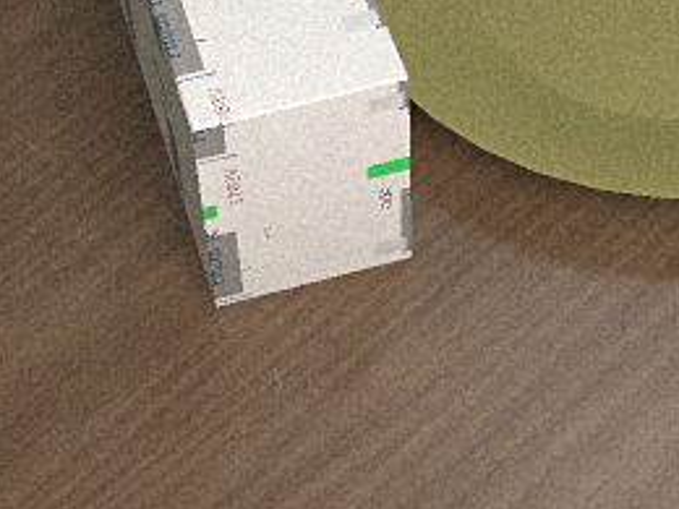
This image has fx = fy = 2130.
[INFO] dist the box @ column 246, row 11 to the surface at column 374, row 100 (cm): 4.8
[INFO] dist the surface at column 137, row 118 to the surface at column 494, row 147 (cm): 12.6
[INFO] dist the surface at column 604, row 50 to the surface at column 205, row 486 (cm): 21.1
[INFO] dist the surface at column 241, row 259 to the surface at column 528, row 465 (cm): 10.7
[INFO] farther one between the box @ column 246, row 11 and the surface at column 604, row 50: surface at column 604, row 50
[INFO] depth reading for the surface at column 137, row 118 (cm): 71.7
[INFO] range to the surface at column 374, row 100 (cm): 61.2
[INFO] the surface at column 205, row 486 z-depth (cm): 63.0
